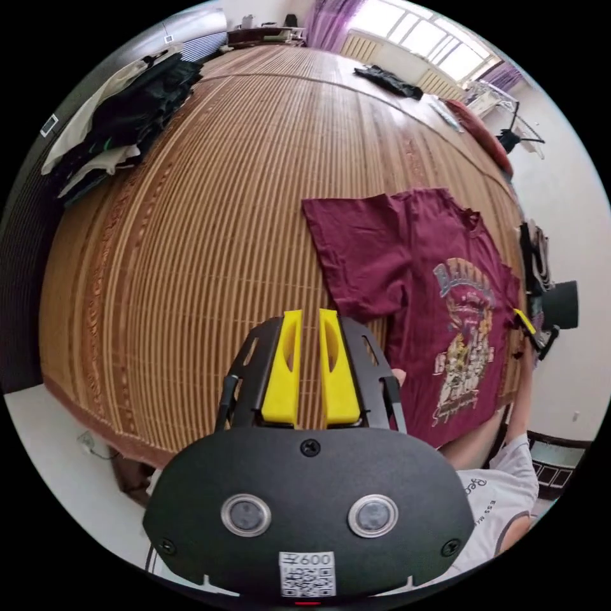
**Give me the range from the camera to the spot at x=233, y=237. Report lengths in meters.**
0.261 meters

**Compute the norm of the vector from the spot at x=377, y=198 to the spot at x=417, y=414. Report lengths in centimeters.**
49.0 centimeters

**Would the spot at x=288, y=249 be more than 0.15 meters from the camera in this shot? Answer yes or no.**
Yes

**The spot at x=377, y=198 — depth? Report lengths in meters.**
0.316 meters

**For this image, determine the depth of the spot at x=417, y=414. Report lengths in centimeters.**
33.0 centimeters

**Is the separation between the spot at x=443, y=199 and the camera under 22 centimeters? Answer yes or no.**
No

